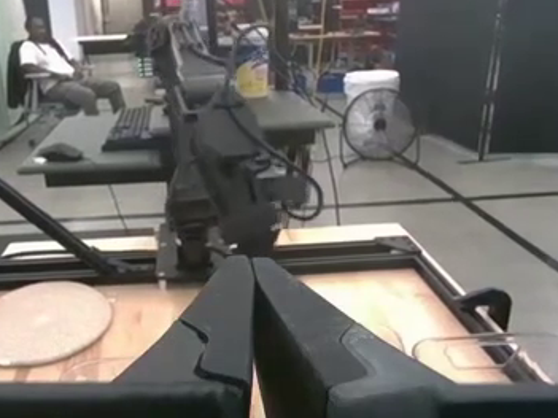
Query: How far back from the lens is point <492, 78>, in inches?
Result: ~152.0 in
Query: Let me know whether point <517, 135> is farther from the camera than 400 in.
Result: No
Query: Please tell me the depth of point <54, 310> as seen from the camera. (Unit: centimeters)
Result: ~70.5 cm
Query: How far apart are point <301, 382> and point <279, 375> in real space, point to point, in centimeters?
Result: ~1.1 cm
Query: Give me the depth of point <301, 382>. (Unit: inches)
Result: ~2.8 in
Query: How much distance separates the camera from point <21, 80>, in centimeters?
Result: ~434.5 cm
